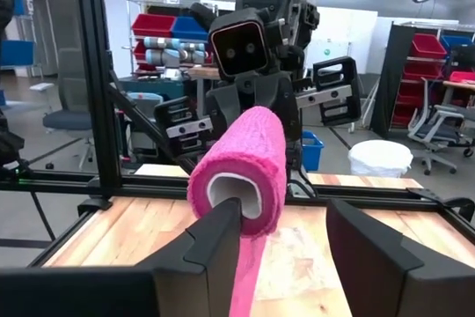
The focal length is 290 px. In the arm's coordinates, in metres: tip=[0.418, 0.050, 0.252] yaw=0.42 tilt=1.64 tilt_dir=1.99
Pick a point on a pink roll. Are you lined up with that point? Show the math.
Pink roll: at (240, 171)
Spot straight below the gripper: (285, 207)
Gap right in the image ≈ -0.018 m
Gap up in the image ≈ 0.001 m
Image right, in the arm's axes = (cos(yaw), sin(yaw)) = (cos(0.42), sin(0.42)) = (0.913, 0.408)
Image up, in the arm's axes = (-sin(yaw), cos(yaw)) = (-0.408, 0.913)
Move = gap right × image right + gap up × image up = -0.018 × (0.913, 0.408) + 0.001 × (-0.408, 0.913) = (-0.017, -0.006) m
New position = tip + move = (0.418, 0.050) + (-0.017, -0.006) = (0.401, 0.044) m
Distance to move = √((-0.017)² + (-0.006)²) = 0.018 m
Lined up (within 0.02 m)? 0.018 < 0.02, so yes
